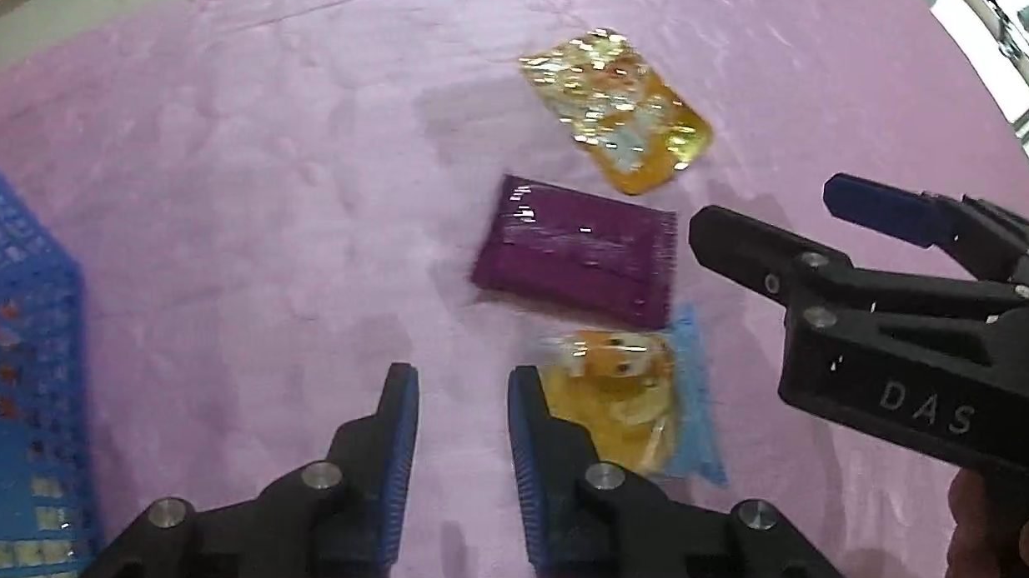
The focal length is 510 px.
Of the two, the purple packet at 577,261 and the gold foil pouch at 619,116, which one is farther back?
gold foil pouch
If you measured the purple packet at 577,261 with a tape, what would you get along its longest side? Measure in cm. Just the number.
7.8
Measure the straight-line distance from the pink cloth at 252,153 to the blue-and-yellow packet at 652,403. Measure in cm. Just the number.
19.9
